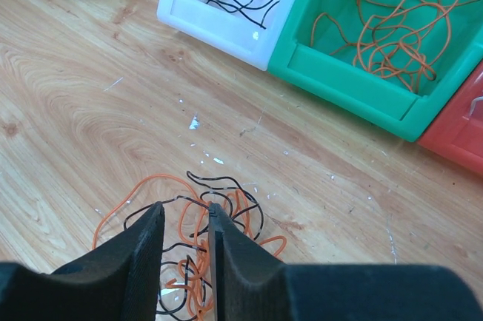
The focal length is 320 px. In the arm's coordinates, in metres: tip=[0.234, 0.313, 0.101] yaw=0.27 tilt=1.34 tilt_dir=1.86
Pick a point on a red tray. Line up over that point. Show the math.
Red tray: at (461, 136)
Going straight down, the gripper lands at: (205, 253)
Offset right in the image ≈ 0.169 m
Offset up in the image ≈ 0.061 m
Image right, in the arm's axes = (cos(yaw), sin(yaw)) = (cos(0.27), sin(0.27)) = (0.964, 0.267)
Image up, in the arm's axes = (-sin(yaw), cos(yaw)) = (-0.267, 0.964)
Move = offset right × image right + offset up × image up = 0.169 × (0.964, 0.267) + 0.061 × (-0.267, 0.964) = (0.147, 0.104) m
New position = tip + move = (0.234, 0.313) + (0.147, 0.104) = (0.381, 0.417) m
Distance to move = √(0.147² + 0.104²) = 0.180 m
Lined up before moving (within 0.02 m)? 0.180 ≥ 0.02, so no
